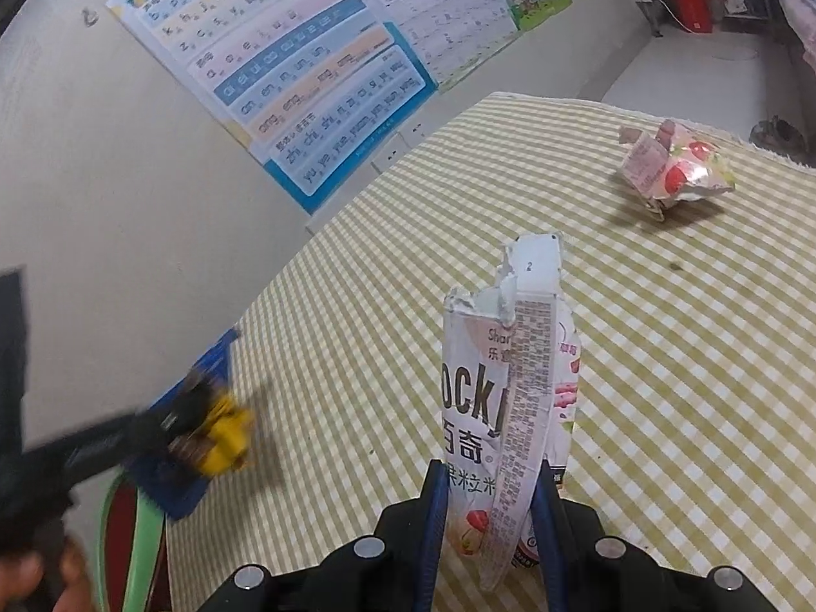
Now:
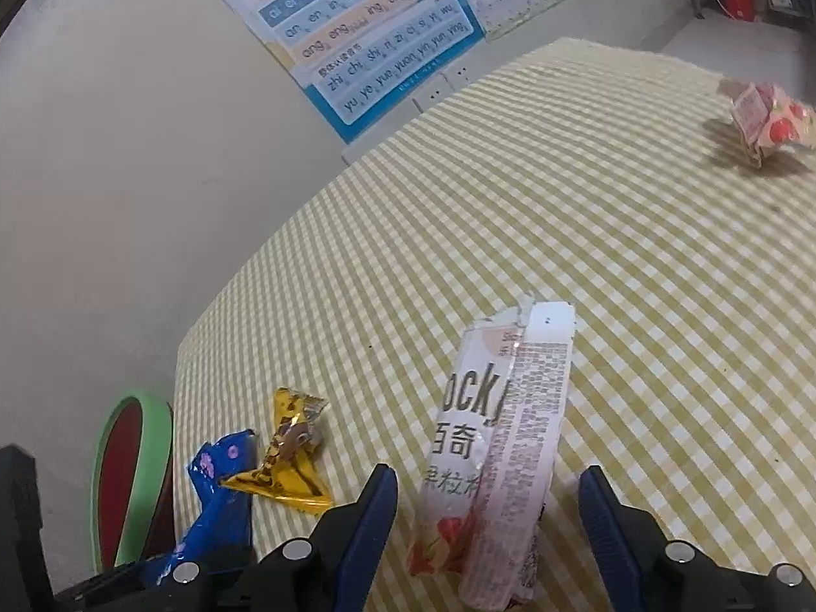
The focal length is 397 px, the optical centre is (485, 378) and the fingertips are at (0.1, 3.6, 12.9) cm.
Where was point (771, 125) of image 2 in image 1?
[667, 173]
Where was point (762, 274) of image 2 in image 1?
[664, 331]
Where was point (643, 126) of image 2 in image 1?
[551, 189]
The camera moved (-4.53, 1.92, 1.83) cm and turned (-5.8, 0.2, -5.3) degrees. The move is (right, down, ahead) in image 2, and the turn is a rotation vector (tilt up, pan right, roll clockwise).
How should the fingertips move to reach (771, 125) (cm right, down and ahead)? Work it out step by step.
Same point in image 1: (667, 173)
Lens distortion: too large to triangulate
Depth by eye ~ 12.8 cm
Right of the camera ~ 14.3 cm
Down from the camera ~ -12.7 cm
Offset = (right, down, depth) - fingertips = (14.3, -12.7, 12.8) - (0.1, 3.6, 12.9) = (14.2, -16.3, -0.1) cm
Would the fingertips close on that exact spot? no
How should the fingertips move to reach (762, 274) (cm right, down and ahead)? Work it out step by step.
Same point in image 1: (664, 331)
Lens distortion: too large to triangulate
Depth by eye ~ 13.7 cm
Right of the camera ~ 12.0 cm
Down from the camera ~ -4.5 cm
Offset = (right, down, depth) - fingertips = (12.0, -4.5, 13.7) - (0.1, 3.6, 12.9) = (11.9, -8.1, 0.8) cm
Would the fingertips close on that exact spot? no
